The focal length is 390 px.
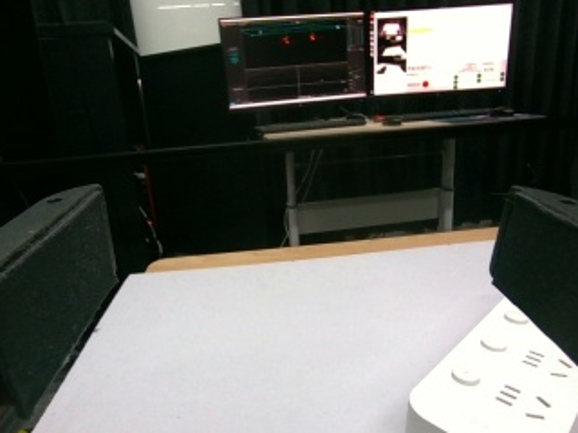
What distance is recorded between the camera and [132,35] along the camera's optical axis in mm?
2067

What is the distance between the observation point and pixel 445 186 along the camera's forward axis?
1948 mm

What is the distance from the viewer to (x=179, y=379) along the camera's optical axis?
0.29 metres

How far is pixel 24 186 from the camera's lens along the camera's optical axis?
1255 millimetres

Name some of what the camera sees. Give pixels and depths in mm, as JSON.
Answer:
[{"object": "power strip", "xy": [512, 379], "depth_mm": 228}]

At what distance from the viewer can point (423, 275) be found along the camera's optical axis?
43.7 centimetres

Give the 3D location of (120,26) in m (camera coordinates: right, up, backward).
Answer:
(-0.895, 1.011, -2.031)

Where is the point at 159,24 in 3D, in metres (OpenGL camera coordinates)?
(-0.705, 1.050, -2.102)

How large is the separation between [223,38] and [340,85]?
1.797ft

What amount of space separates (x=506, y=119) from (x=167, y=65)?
1.55m

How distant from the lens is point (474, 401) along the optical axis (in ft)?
0.70

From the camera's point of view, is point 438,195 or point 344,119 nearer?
point 344,119

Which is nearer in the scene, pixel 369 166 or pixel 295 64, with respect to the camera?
pixel 295 64

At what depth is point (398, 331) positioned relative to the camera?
33.6 cm

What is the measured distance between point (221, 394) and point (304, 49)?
5.448 feet

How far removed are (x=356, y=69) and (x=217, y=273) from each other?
1526 mm

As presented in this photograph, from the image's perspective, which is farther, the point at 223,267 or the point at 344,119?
the point at 344,119

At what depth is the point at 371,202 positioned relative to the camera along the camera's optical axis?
77.32 inches
